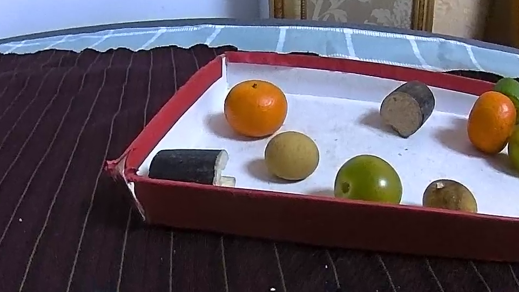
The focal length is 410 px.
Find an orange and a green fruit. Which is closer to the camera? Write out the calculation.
Orange: at (256, 107), depth ~ 25.8 cm
Green fruit: at (367, 178), depth ~ 18.2 cm
Depths: 18.2 < 25.8
Closer to the camera: green fruit
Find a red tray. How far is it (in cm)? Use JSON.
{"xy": [388, 221], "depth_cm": 16.7}
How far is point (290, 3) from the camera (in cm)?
77.0
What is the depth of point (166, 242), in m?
0.199
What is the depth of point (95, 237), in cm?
20.4
